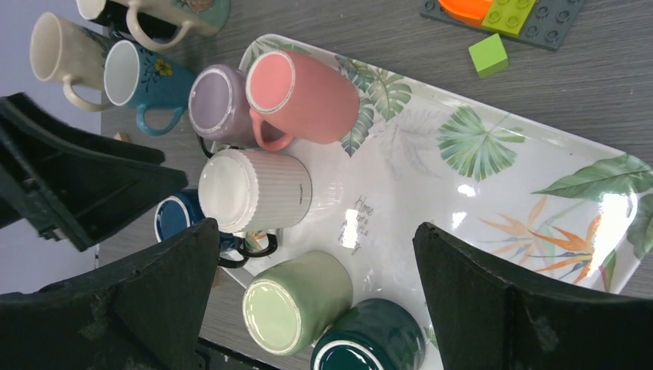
Query: Should a hand pushing the handle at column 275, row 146 toward the gripper rest on its right side, camera's view?
Result: no
Query: Swinging the camera left or right: which one points it more away from the tray at column 536, row 193?
Result: left
Query: Scanning this photo from top to bottom, which do you reach first, the blue mug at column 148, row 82 or the handle?
Result: the blue mug
Query: To line the handle up horizontally with the blue mug in the image, which way should it slide, right or left?
Result: left
